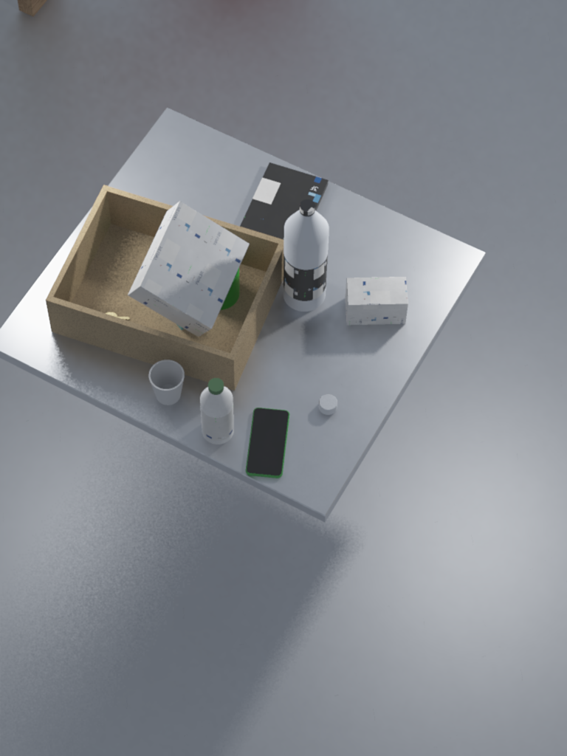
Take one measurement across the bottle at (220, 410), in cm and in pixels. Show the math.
Physical size ~ 6.1 cm
Edges: (201, 411), (233, 410)
Size in pixels = sqrt((233 - 201)**2 + (411 - 410)**2) = 32 px
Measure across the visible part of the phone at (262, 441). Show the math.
Physical size ~ 7.1 cm
Edges: (249, 440), (285, 445)
Size in pixels = sqrt((285 - 249)**2 + (445 - 440)**2) = 36 px
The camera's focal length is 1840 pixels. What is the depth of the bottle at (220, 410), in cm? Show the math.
Distance from the camera = focal length * physical size / size in pixels = 1840 * 6.1 / 32 = 350.8 cm
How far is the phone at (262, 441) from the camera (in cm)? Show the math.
Distance from the camera = focal length * physical size / size in pixels = 1840 * 7.1 / 36 = 362.9 cm
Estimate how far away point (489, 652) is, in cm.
421.3
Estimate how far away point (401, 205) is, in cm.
484.3
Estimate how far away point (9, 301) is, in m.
4.680
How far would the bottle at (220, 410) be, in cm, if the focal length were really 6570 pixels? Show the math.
Distance from the camera = focal length * physical size / size in pixels = 6570 * 6.1 / 32 = 1252.4 cm
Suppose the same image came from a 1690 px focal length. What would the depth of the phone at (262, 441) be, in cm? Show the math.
Distance from the camera = focal length * physical size / size in pixels = 1690 * 7.1 / 36 = 333.3 cm
